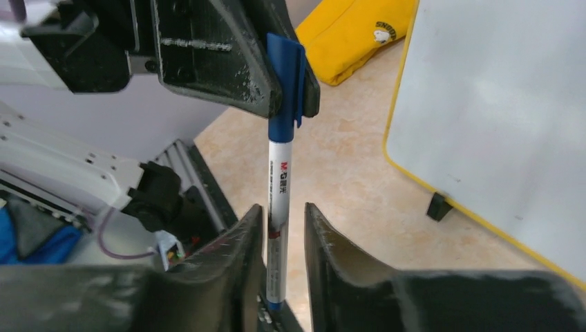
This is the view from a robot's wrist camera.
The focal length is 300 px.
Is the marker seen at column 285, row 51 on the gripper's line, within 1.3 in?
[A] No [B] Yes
[A]
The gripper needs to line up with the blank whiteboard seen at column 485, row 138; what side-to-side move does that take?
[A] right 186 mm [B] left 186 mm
[A]
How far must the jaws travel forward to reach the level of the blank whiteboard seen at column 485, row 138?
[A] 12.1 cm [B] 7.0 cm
[A]
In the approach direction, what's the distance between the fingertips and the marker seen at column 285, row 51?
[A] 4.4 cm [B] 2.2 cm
[B]
